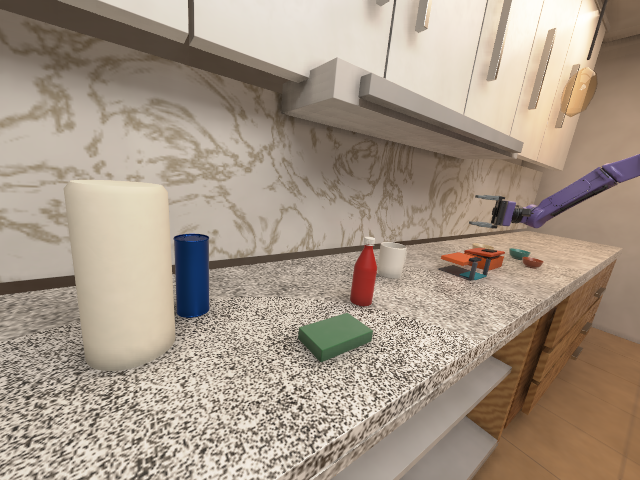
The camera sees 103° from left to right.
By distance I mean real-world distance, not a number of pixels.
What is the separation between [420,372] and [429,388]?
3.5 cm

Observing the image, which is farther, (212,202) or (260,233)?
(260,233)

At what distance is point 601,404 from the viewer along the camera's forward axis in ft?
5.315

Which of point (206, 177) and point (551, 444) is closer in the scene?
point (206, 177)

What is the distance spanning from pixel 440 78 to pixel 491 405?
1.504 meters

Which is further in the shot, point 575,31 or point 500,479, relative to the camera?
point 575,31

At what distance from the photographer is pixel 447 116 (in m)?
0.851

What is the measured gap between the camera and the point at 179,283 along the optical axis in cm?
53.3

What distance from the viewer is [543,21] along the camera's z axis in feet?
4.604

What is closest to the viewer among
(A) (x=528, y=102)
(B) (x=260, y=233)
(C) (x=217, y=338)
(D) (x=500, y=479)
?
(C) (x=217, y=338)

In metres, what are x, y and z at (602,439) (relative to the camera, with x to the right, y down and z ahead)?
(1.518, 1.072, 1.378)

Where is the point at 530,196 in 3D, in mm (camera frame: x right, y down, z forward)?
(1995, -412, 2430)

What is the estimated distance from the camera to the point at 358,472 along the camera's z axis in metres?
0.680

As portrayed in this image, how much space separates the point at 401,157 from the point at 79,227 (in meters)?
1.215

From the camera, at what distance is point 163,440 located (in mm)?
302

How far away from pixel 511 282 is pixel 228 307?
1.016 m

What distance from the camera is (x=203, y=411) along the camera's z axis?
343mm

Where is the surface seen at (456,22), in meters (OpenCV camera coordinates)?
(0.532, -0.848, 0.999)

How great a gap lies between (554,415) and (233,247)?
2.045 metres

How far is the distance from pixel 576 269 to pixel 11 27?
6.851 ft

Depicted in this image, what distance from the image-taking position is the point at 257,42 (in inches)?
24.09

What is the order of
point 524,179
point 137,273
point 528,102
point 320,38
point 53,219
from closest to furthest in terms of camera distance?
point 137,273
point 53,219
point 320,38
point 528,102
point 524,179

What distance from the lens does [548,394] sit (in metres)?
1.660
